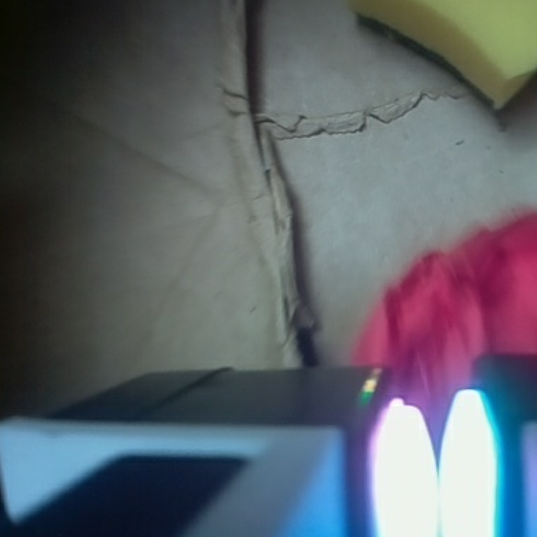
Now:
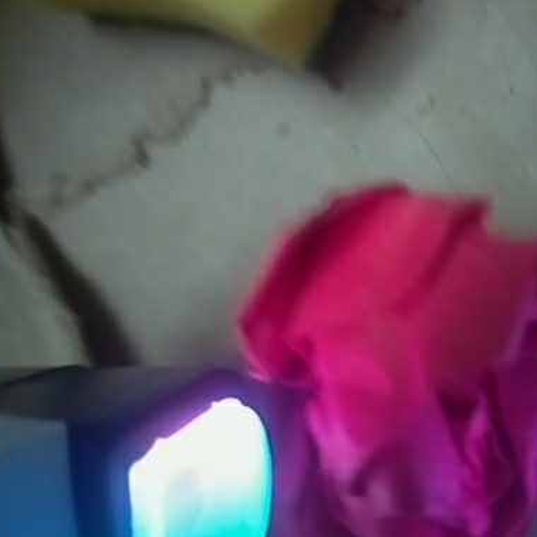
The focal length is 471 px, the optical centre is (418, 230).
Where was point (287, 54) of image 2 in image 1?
[499, 100]
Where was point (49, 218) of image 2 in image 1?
[280, 140]
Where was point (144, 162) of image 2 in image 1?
[362, 128]
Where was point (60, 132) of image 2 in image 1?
[308, 86]
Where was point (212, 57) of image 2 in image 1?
[431, 79]
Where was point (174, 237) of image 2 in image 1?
[364, 184]
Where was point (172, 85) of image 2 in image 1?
[398, 87]
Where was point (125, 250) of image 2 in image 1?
[327, 181]
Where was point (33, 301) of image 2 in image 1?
[246, 191]
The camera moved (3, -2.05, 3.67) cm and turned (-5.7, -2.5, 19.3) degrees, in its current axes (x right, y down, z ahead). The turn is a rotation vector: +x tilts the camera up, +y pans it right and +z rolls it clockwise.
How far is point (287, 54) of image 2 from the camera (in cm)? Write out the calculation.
In image 1: (499, 100)
Lens distortion: small
With the camera's turn undone = (499, 100) rotated by (5.7, 2.5, -19.3) degrees = (465, 24)
Shift in x = 465 - 287 = 178 px
Pixels from centre = 465 - 418 = 47 px
Depth = (focal length * move right - pixels from centre * move ahead) / shift = (471 * 3 - 47 * 3.67) / 178 = (1413 - 172.49) / 178 = 1240.51 / 178 = 7.0 cm
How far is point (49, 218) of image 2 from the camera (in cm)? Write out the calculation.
In image 1: (280, 140)
Lens distortion: too large to triangulate
Estimated depth ≈ 8.2 cm
